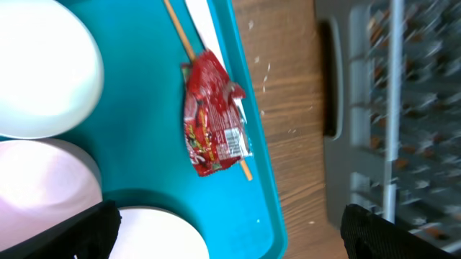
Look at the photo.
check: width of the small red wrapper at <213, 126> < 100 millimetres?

yes

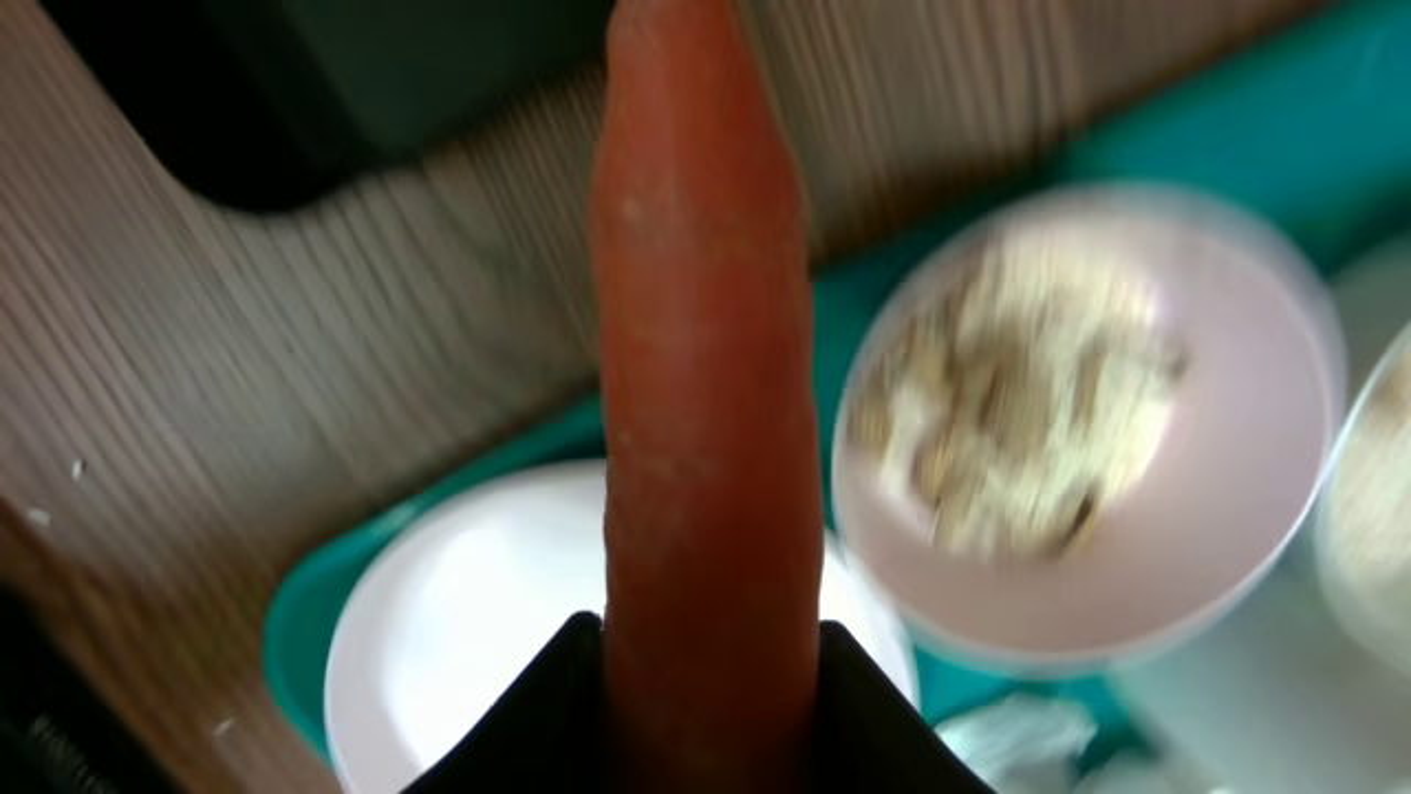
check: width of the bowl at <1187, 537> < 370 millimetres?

yes

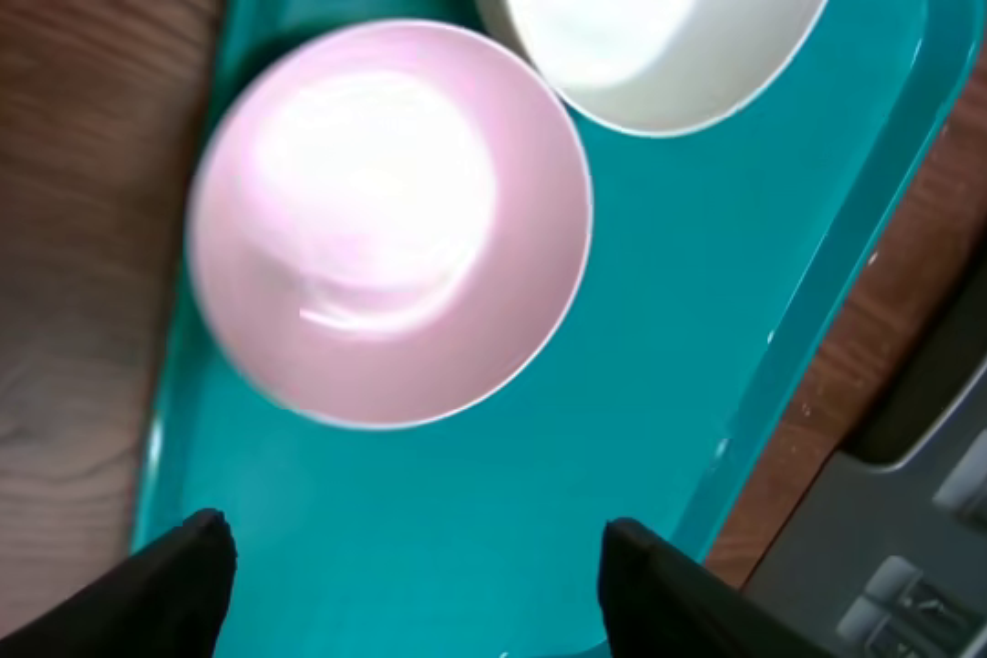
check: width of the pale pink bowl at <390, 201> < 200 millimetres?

yes

